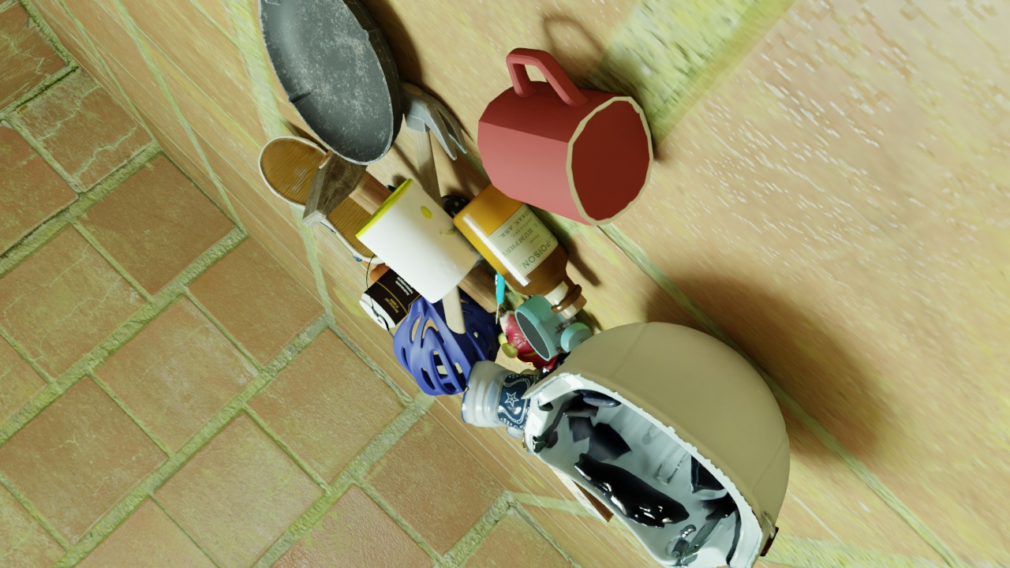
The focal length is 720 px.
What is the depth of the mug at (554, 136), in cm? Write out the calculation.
Edge pixels: (486, 106), (649, 177)
Real span ≈ 12.4 cm
Span in pixels = √((649 - 486)² + (177 - 106)²) = 178 px
Depth = focal length × real span / span in pixels = 720 × 12.4 / 178 = 50.2 cm
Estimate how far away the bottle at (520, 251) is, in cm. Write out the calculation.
Edge pixels: (474, 197), (579, 311)
Real span ≈ 15.8 cm
Span in pixels = √((579 - 474)² + (311 - 197)²) = 155 px
Depth = focal length × real span / span in pixels = 720 × 15.8 / 155 = 73.4 cm
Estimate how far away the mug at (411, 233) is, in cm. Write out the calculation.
Edge pixels: (380, 204), (462, 280)
Real span ≈ 11.5 cm
Span in pixels = √((462 - 380)² + (280 - 204)²) = 112 px
Depth = focal length × real span / span in pixels = 720 × 11.5 / 112 = 73.9 cm
